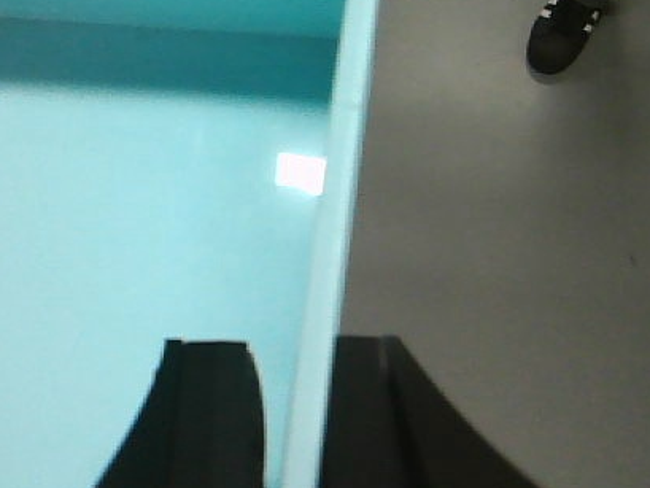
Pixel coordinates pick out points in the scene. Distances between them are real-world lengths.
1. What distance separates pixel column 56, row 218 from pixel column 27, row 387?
around 4.8 centimetres
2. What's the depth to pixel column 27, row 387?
around 22.0 centimetres
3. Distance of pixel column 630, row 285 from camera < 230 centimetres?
yep
